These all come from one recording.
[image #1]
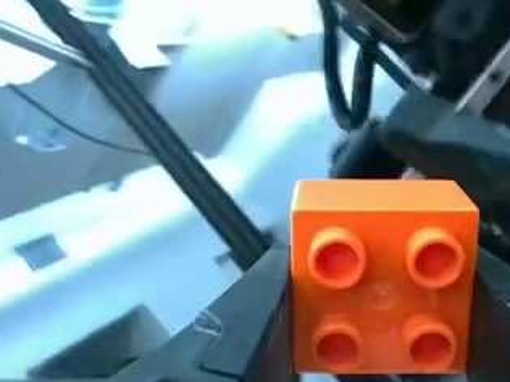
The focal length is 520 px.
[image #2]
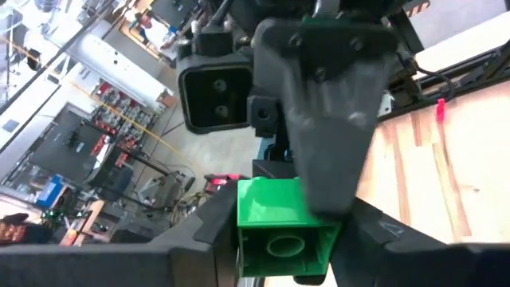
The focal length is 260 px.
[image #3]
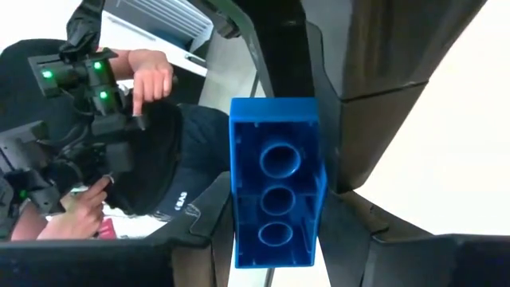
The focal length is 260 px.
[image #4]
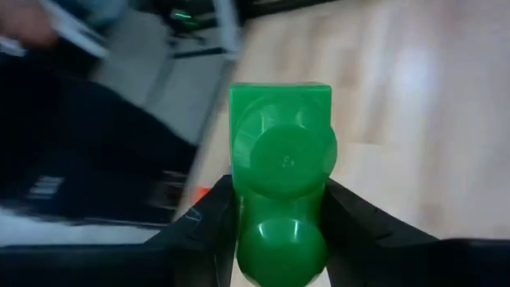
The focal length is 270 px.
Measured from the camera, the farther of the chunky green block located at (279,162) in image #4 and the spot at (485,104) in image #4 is the spot at (485,104) in image #4.
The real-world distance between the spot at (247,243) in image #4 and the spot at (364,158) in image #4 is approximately 0.33 m.
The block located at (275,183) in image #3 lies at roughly 0.08 m from the camera.
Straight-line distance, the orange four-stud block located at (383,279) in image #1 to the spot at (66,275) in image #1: 4.11 m.
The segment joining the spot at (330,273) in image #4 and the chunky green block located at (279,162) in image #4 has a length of 0.04 m.
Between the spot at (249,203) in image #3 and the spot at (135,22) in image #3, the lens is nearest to the spot at (249,203) in image #3.
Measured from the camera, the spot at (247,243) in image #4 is 0.08 m away.
